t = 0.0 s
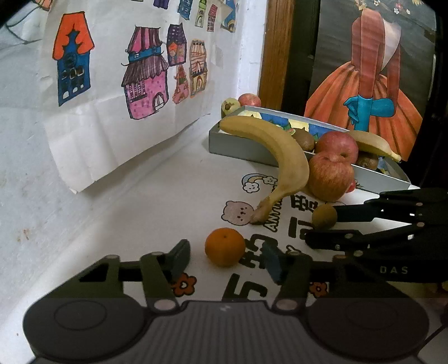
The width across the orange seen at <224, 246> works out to 3.1 cm.
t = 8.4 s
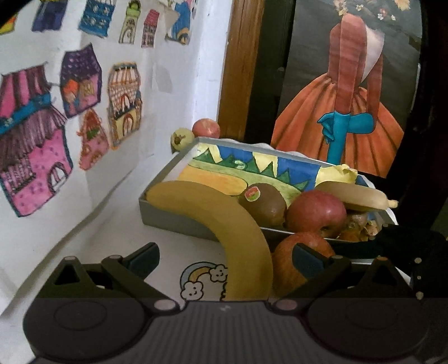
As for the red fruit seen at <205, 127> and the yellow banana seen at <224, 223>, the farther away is the red fruit.
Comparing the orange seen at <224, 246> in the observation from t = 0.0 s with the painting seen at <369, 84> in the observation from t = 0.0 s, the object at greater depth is the painting.
